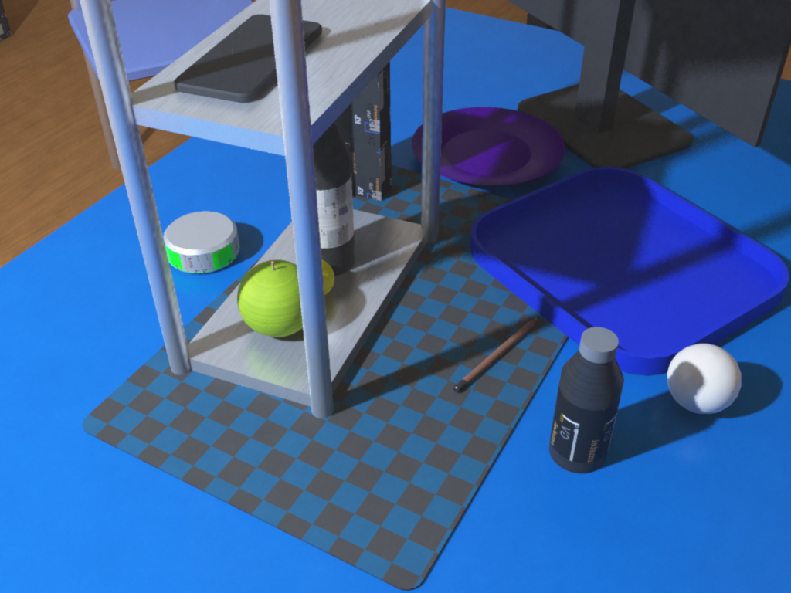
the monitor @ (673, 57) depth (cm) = 109
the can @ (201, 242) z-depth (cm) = 99
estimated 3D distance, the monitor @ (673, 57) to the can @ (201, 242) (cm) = 63
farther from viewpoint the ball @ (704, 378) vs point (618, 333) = point (618, 333)
